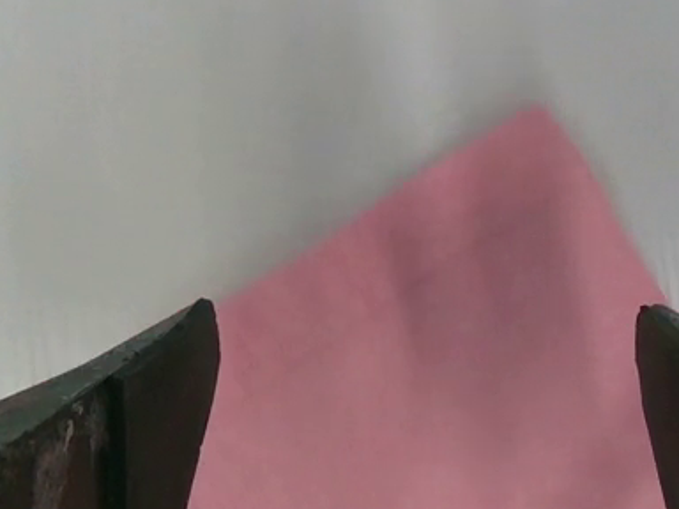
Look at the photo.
For this image, determine the depth of the spot at pixel x=623, y=403. Answer in centimetres. Return JSON. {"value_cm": 19.2}
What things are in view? Pink cloth, pale grey surface, two dark gripper fingers
Between the spot at pixel x=161, y=472 and the spot seen at x=492, y=317, what's closest to the camera? Return JSON. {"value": "spot at pixel x=161, y=472"}
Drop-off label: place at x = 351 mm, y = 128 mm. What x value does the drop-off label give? The label gives an x value of 351 mm.
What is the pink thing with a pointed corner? A piece of cloth
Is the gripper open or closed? The gripper is open.
